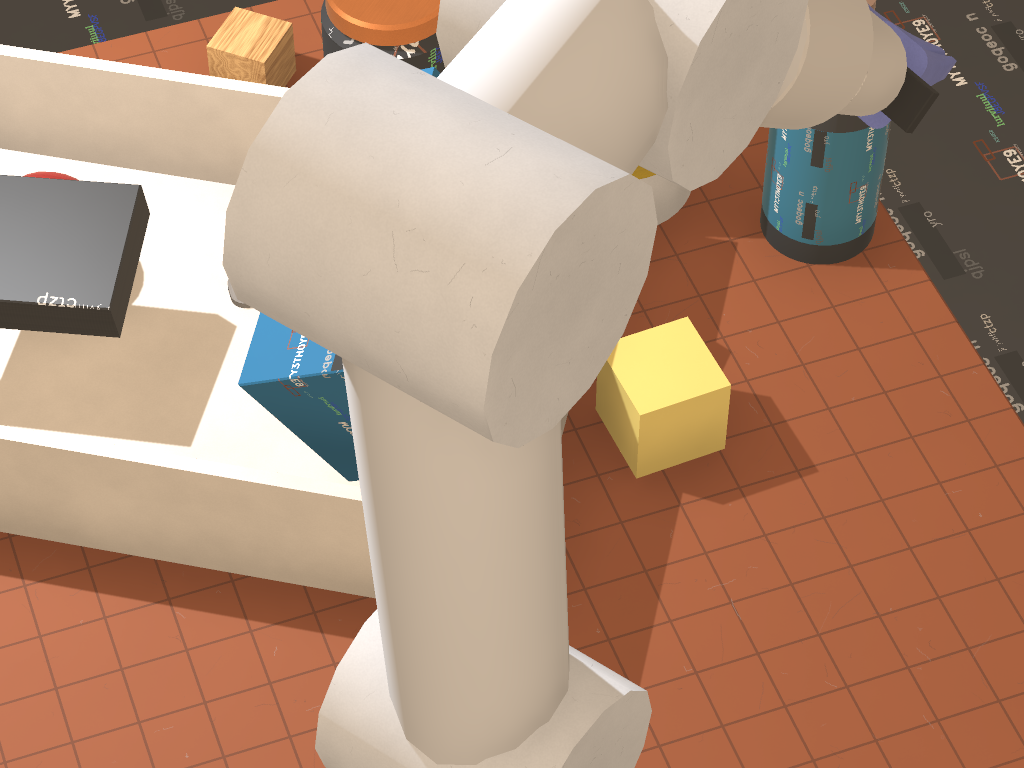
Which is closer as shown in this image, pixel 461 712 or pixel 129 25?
pixel 461 712

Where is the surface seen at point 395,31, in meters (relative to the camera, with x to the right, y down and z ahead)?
(-0.061, -0.186, 1.383)

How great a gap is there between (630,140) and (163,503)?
46.8 cm

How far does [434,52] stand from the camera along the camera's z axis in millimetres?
1402

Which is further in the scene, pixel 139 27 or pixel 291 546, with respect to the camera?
pixel 139 27

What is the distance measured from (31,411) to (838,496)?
0.410 meters

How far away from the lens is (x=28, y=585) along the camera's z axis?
4.158 ft

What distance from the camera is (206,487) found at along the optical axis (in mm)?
1224

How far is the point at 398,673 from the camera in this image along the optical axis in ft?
3.118

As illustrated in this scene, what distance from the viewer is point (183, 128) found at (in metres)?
1.415

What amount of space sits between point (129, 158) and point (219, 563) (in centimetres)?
28.2

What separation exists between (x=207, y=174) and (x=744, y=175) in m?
0.295

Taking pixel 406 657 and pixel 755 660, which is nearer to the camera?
pixel 406 657

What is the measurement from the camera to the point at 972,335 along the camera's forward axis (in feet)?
8.492

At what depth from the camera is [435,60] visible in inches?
55.37

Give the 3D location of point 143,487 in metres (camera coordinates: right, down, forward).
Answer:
(-0.173, 0.049, 1.235)

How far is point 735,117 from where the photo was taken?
920 millimetres
